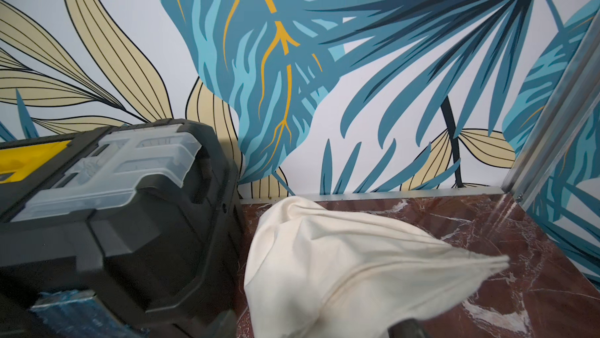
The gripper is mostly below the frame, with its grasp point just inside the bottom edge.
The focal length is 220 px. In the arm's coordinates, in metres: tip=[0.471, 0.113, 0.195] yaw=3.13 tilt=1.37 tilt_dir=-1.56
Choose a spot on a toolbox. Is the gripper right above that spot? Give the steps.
Toolbox: at (122, 221)
Spot straight below the gripper: below the picture
Offset right in the picture ≈ -0.133 m
Offset up in the picture ≈ 0.064 m
Picture right, in the arm's axes = (cos(yaw), sin(yaw)) = (cos(3.13), sin(3.13)) = (-1.000, 0.012)
Picture up, in the arm's axes = (-sin(yaw), cos(yaw)) = (-0.012, -1.000)
Move = offset right · picture right + offset up · picture up = -0.133 · (-1.000, 0.012) + 0.064 · (-0.012, -1.000) = (0.132, -0.066) m
New position = tip + move = (0.471, 0.113) + (0.132, -0.066) = (0.603, 0.047) m
Length of the move = √(0.132² + (-0.066)²) = 0.148 m
Lined up (within 0.02 m)? 0.148 ≥ 0.02, so no
